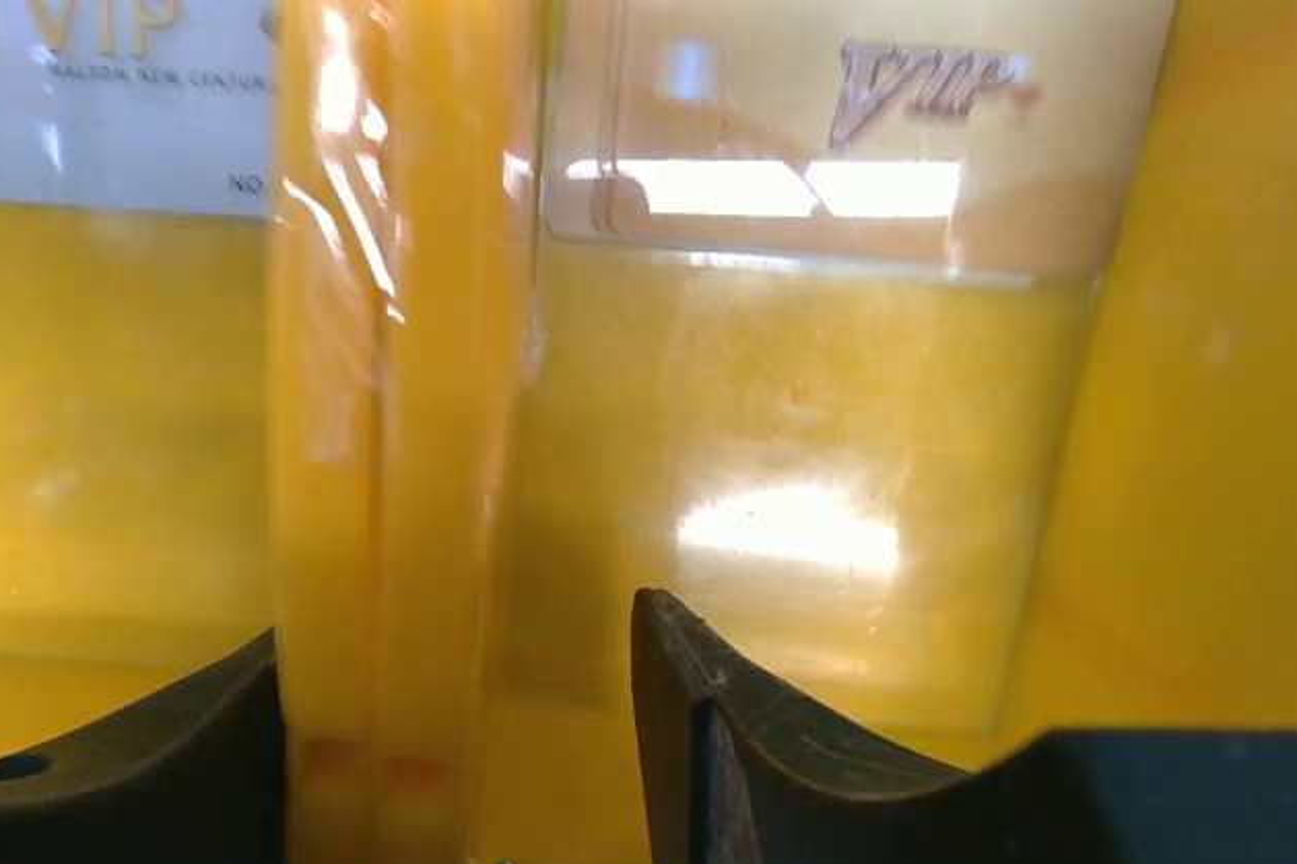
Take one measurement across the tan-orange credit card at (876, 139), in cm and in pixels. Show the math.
Real size ≈ 9.7 cm
Edges: (549, 139), (1141, 139)
Size in the image = 1141 − 549 = 592 px
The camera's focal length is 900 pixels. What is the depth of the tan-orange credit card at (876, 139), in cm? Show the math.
Distance = focal length × real size ÷ size in the image = 900 × 9.7 ÷ 592 = 14.7 cm
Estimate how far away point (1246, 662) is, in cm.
12.1
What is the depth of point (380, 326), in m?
0.084
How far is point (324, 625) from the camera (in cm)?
9.3
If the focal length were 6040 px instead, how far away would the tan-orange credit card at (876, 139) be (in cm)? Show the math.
Distance = focal length × real size ÷ size in the image = 6040 × 9.7 ÷ 592 = 99.0 cm
